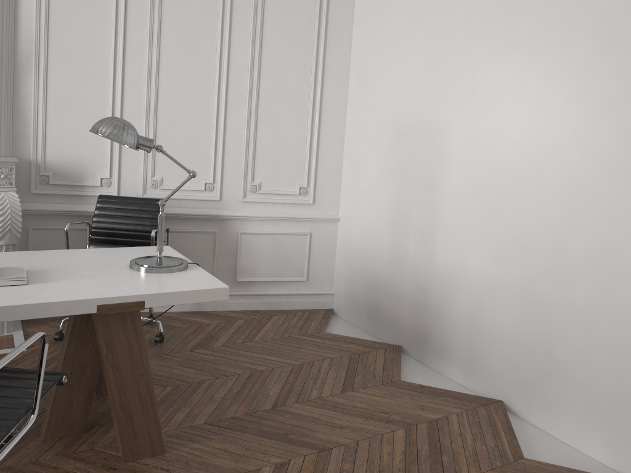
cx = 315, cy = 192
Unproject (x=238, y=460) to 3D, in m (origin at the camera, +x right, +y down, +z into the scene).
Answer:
(-0.33, 1.16, 2.36)

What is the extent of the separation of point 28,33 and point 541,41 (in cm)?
335

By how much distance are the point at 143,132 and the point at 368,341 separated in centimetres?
226

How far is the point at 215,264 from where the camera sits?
4316 mm

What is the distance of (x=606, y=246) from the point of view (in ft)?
8.59

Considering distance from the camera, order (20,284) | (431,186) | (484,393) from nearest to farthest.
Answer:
(20,284) → (484,393) → (431,186)

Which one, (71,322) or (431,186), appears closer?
(71,322)

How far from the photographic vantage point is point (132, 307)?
214 cm

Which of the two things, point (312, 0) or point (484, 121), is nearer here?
point (484, 121)

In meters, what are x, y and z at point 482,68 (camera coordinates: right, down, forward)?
(1.01, -0.74, 3.27)

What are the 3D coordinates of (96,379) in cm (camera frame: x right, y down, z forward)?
(-100, 86, 249)

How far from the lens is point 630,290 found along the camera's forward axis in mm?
2516

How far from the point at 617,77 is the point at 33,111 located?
12.0ft

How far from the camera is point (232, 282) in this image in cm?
438

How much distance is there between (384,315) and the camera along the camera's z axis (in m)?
4.04

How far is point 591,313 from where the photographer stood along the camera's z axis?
2675 mm

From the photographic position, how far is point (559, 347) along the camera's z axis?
9.24 ft

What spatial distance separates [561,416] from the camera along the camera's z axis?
9.21 feet

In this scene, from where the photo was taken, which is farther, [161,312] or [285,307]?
[285,307]

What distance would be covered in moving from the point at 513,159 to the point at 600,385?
4.03 ft

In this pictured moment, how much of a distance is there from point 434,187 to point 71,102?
2639 millimetres

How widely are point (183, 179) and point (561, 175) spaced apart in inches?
105

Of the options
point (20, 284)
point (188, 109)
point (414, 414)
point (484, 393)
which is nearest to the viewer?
point (20, 284)
